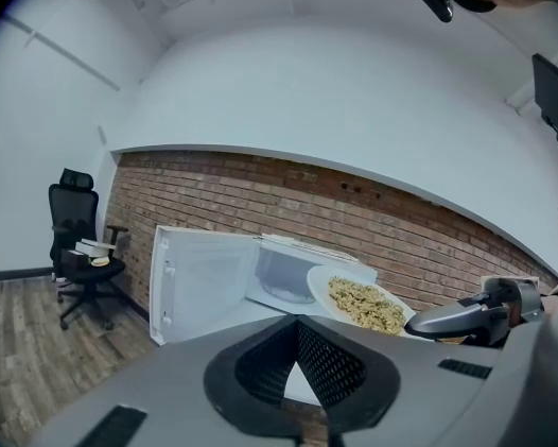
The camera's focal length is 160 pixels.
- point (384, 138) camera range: 655 millimeters
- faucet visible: no
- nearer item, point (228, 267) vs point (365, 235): point (228, 267)
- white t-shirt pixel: not in this picture
